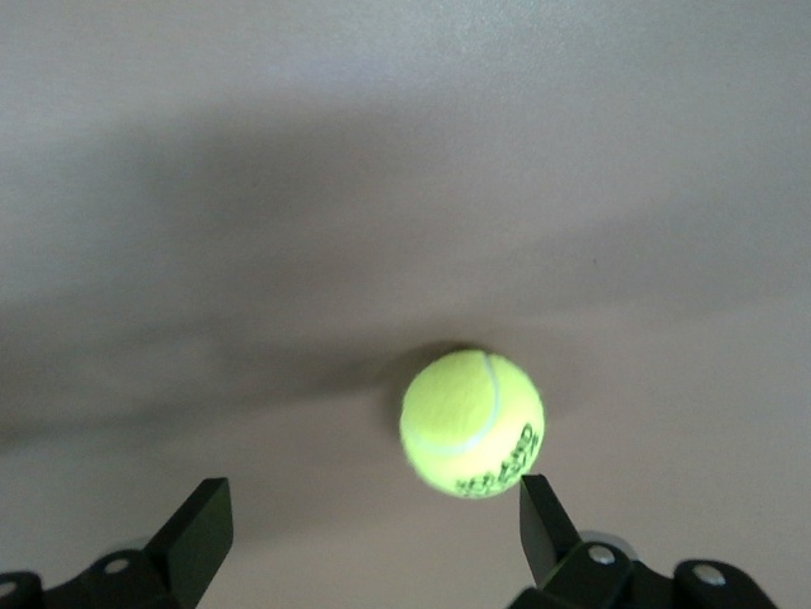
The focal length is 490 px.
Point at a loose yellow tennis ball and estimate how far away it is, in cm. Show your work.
Position in the image: (472, 423)
Endpoints: (464, 498), (480, 350)
Size in pixels = sqrt((480 - 464)^2 + (498 - 350)^2) = 149 px
Physical size: about 6.9 cm
Depth = focal length * physical size / size in pixels = 490 * 6.9 / 149 = 22.7 cm
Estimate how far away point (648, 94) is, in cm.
21.2
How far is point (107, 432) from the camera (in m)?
0.27
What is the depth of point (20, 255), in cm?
22.3
